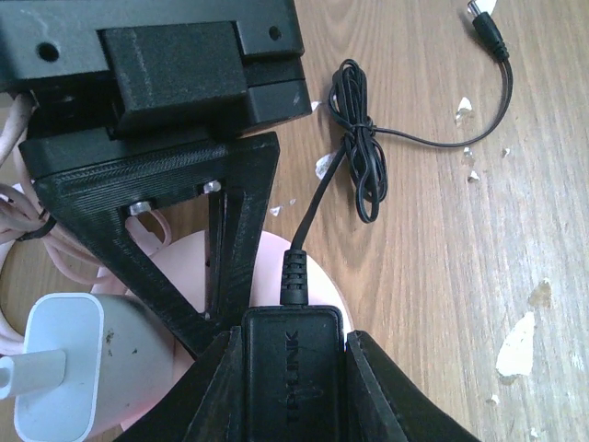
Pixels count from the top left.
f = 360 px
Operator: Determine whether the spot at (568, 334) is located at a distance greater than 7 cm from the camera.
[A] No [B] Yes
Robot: [B] Yes
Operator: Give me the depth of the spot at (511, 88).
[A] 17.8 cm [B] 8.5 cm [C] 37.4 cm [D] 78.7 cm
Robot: [A] 17.8 cm
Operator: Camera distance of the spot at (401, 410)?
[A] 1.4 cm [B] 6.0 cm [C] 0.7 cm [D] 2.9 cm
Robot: [B] 6.0 cm
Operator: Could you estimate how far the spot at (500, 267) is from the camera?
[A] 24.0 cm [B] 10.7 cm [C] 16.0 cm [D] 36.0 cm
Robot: [C] 16.0 cm
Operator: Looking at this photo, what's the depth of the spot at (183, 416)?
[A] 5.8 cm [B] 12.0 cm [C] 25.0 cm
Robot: [A] 5.8 cm
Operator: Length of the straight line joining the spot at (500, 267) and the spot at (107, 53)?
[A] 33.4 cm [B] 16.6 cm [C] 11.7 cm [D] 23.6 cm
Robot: [B] 16.6 cm
